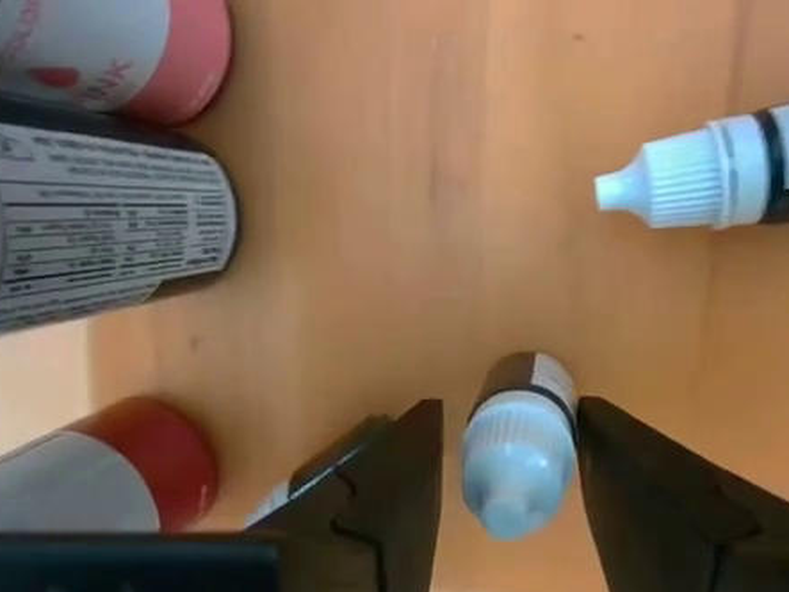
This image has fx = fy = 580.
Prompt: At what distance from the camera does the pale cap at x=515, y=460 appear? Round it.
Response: Approx. 8 centimeters.

